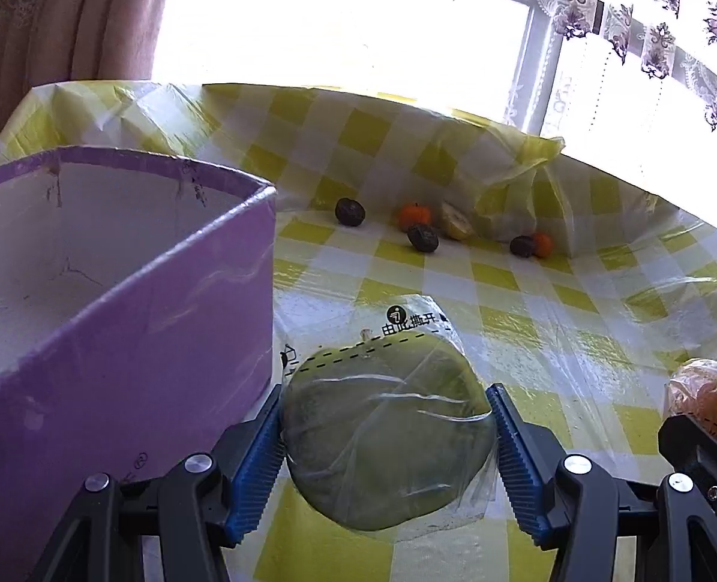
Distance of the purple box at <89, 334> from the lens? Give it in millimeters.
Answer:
The depth is 72 millimeters.
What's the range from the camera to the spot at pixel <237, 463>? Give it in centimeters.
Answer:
About 7.7 centimeters.
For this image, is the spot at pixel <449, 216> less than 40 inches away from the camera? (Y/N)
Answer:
Y
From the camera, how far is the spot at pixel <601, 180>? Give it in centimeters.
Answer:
It's about 47.8 centimeters away.
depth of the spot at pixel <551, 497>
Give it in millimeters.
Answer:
I'd estimate 63 millimeters.
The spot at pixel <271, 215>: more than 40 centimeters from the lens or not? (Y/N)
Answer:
N
